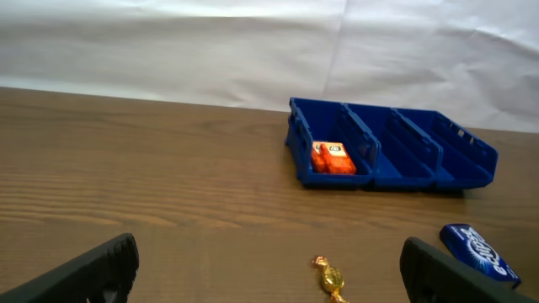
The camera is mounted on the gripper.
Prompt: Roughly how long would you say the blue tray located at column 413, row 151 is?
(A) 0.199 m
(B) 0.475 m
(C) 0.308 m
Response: (C) 0.308 m

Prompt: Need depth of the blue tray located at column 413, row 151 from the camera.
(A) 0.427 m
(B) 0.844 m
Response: (A) 0.427 m

